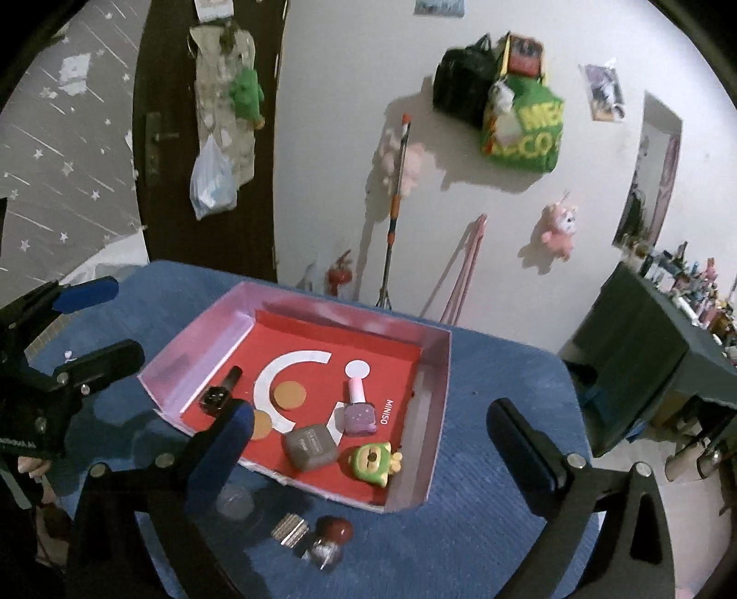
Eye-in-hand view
depth of the purple nail polish bottle at (358,411): 30 cm
Distance (the black nail polish bottle at (222,392), the small dark red-capped jar at (333,537)): 20 cm
the black nail polish bottle at (222,392) depth (from camera): 29 cm
